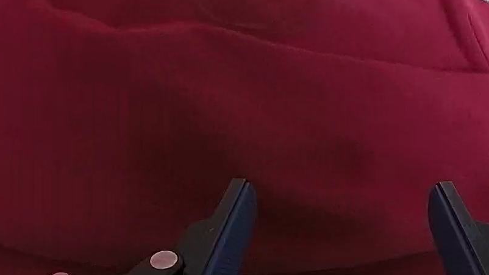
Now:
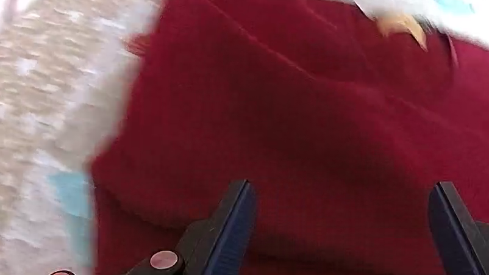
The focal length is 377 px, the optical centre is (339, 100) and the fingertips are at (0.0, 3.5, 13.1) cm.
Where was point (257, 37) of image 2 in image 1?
[63, 4]
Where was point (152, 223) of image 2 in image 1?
out of view
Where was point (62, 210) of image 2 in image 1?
out of view
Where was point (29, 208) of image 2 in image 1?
out of view
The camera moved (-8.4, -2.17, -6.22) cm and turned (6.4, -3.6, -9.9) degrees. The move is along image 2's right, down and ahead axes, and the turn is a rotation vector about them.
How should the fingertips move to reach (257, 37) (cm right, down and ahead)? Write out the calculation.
In image 1: (63, 4)
Lens distortion: too large to triangulate
Depth ≈ 25.9 cm
Right of the camera ≈ -5.8 cm
Down from the camera ≈ -4.5 cm
Offset = (right, down, depth) - fingertips = (-5.8, -4.5, 25.9) - (0.0, 3.5, 13.1) = (-5.8, -8.0, 12.8) cm
Between the fingers? no
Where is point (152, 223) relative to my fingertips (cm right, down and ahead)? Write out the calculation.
In image 1: out of view, so can't triangulate
Depth ≈ 15.5 cm
Right of the camera ≈ -8.8 cm
Down from the camera ≈ 5.8 cm
Offset = (right, down, depth) - fingertips = (-8.8, 5.8, 15.5) - (0.0, 3.5, 13.1) = (-8.8, 2.3, 2.4) cm
Between the fingers? no
